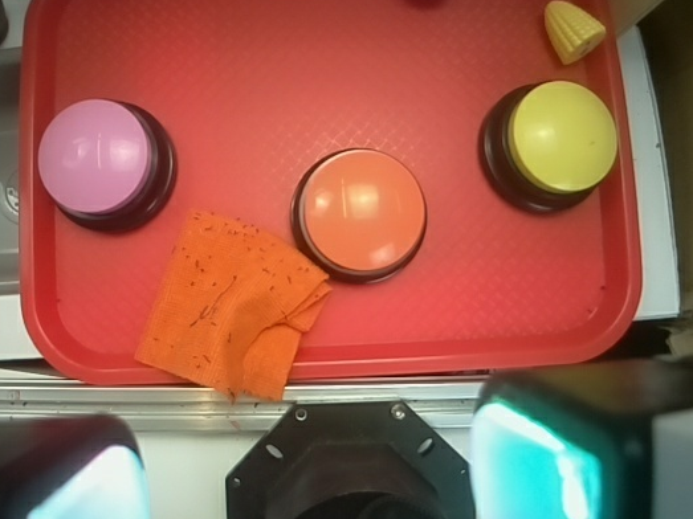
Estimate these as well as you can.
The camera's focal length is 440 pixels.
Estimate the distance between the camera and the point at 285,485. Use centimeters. 23.4 cm
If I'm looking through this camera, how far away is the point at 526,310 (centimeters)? 30.1 cm
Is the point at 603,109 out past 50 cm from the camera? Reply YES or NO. NO
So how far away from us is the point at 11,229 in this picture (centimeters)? 26.8 cm
